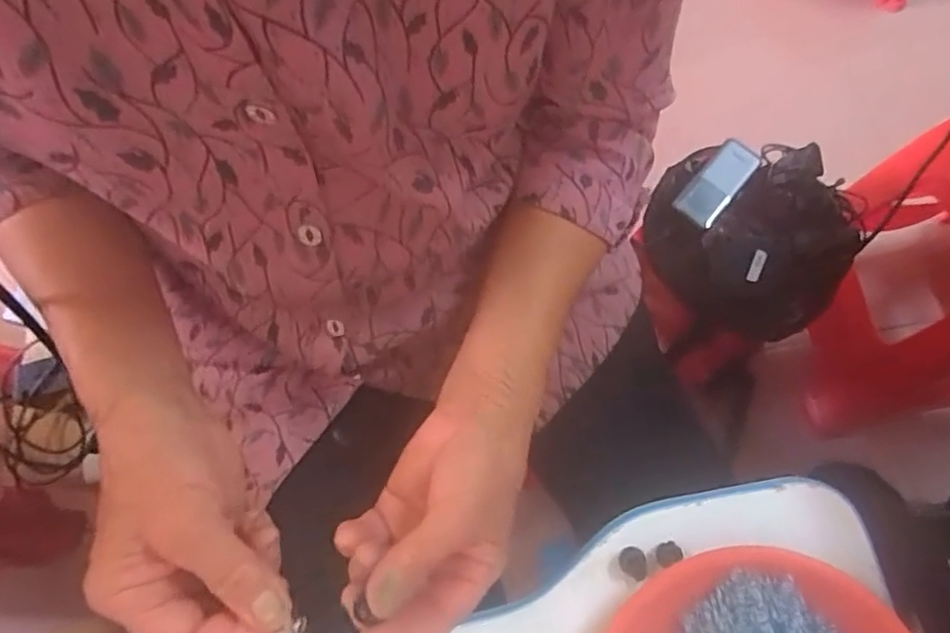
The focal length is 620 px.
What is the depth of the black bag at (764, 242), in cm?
77.3
